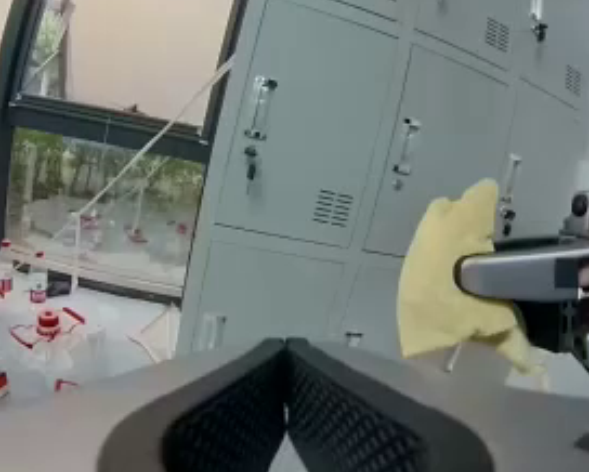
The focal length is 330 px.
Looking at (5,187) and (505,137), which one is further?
(5,187)

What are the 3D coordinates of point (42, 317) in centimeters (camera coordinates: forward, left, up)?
(80.6, 72.2, -26.0)

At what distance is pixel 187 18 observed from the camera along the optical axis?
114.1 cm

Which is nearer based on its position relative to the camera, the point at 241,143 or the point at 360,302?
the point at 241,143

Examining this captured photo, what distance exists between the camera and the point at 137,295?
1.29 meters

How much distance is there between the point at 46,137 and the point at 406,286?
147.0cm

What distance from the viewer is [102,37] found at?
1.11 meters

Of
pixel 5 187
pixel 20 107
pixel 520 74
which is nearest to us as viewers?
pixel 520 74

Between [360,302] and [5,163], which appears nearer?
[360,302]

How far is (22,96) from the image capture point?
0.98m

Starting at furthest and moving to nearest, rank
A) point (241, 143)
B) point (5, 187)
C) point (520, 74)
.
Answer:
point (5, 187) → point (520, 74) → point (241, 143)

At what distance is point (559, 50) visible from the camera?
62.0cm

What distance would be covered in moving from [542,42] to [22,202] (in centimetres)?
190.0

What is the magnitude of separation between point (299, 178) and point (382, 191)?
0.541 feet

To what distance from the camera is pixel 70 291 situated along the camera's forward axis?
1162 millimetres

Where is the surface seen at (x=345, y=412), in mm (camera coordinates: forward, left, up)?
(84, -14, -47)

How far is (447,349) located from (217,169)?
452mm

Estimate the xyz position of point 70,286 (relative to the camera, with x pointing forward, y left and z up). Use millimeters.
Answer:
(1171, 897, -231)

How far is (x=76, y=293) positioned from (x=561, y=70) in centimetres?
177.1

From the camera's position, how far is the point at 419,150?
610 mm

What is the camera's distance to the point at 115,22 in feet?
3.59

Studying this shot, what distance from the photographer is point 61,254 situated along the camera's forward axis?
1.26 meters

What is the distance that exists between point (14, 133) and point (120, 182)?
51.7 centimetres
